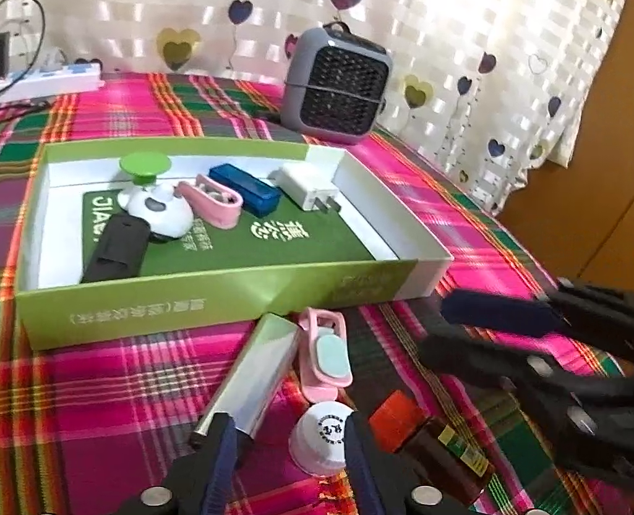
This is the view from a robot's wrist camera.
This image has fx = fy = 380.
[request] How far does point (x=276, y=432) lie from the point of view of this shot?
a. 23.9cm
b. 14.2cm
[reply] b
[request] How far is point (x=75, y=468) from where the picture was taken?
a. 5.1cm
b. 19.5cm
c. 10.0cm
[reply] c
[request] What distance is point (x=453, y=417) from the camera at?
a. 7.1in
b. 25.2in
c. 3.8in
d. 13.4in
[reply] a
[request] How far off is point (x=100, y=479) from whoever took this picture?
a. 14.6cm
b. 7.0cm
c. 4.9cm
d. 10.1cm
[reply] d
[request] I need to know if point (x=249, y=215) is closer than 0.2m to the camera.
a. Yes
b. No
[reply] b
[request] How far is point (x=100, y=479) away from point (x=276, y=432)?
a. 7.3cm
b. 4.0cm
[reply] a
